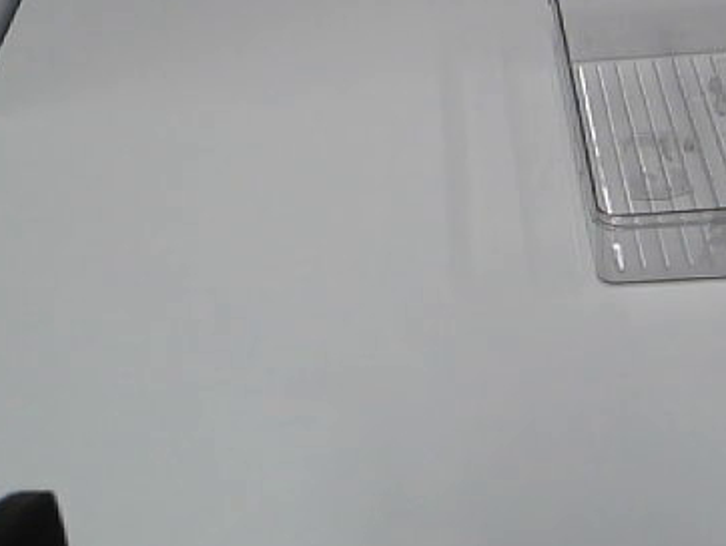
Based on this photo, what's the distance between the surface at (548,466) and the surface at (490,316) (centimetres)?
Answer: The distance is about 8.3 cm.
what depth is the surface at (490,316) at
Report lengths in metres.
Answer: Its depth is about 0.456 m.
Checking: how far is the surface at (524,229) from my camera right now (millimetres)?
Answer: About 491 mm.
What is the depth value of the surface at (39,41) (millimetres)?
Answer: Roughly 636 mm.
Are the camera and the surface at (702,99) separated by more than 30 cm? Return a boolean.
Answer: True
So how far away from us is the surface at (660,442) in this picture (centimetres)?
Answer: 40.2 cm or so.
